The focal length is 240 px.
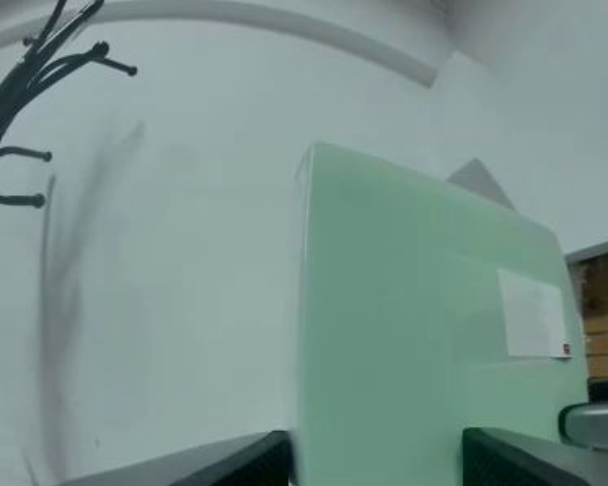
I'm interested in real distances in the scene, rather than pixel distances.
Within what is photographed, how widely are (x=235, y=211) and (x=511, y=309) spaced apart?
1.556 ft

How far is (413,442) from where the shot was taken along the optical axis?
59mm

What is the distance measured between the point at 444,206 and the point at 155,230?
0.484 metres

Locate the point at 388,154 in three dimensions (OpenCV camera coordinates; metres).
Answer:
(0.209, -0.241, 0.631)

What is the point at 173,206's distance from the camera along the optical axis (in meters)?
0.479

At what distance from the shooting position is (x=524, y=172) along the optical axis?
493mm

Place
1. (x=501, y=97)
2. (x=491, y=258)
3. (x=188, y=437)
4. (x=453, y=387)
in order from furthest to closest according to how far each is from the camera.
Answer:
(x=501, y=97) > (x=188, y=437) > (x=491, y=258) > (x=453, y=387)

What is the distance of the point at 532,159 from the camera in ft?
1.590

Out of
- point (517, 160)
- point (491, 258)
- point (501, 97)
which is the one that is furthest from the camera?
point (501, 97)

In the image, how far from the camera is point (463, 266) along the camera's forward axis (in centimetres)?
9.5

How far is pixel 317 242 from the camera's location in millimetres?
94

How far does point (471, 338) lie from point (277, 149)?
561 millimetres

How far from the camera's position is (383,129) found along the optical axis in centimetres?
66.4

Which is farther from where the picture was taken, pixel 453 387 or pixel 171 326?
pixel 171 326

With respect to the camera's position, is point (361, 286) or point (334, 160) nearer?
point (361, 286)

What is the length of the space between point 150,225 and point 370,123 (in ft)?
1.885

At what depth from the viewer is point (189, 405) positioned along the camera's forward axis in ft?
1.133

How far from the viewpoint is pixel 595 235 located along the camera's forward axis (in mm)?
307

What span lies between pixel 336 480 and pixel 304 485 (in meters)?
0.010

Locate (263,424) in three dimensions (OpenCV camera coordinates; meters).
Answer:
(-0.085, 0.294, 0.347)

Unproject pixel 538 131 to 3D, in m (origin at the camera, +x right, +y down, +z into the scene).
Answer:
(0.601, -0.361, 0.489)

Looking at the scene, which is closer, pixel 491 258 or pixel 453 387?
pixel 453 387
